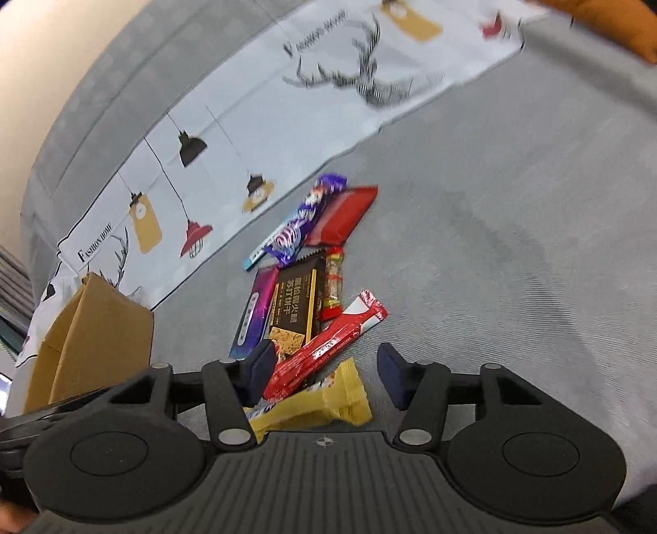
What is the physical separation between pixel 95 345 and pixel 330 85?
503 mm

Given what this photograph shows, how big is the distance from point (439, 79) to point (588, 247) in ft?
1.08

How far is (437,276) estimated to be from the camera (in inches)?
8.05

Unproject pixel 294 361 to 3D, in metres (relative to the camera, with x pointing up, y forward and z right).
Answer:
(-0.058, 0.206, -0.022)

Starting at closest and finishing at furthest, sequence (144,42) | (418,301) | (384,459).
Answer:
1. (384,459)
2. (418,301)
3. (144,42)

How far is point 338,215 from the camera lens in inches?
11.68

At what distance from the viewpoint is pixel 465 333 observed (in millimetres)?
170

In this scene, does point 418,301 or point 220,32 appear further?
point 220,32

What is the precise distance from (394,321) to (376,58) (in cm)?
41.5

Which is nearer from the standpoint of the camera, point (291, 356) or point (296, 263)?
point (291, 356)

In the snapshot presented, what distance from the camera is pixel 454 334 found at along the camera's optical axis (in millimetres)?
174

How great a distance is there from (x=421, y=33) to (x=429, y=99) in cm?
16.5

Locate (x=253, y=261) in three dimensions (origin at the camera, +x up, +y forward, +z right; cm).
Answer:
(1.8, 34.2, -8.3)

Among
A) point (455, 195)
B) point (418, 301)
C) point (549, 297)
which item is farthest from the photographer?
point (455, 195)

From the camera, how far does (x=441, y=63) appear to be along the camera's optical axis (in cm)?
35.3

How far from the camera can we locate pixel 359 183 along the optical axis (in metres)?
0.32

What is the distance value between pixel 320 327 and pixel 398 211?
12.2 centimetres

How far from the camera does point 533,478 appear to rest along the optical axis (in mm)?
38

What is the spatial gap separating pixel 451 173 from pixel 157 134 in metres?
0.51

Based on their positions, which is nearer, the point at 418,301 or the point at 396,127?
the point at 418,301

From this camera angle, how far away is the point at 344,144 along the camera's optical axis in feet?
1.24

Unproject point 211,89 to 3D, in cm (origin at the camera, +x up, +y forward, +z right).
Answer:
(32.8, 43.8, -20.0)

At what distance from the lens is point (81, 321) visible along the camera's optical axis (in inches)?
11.89
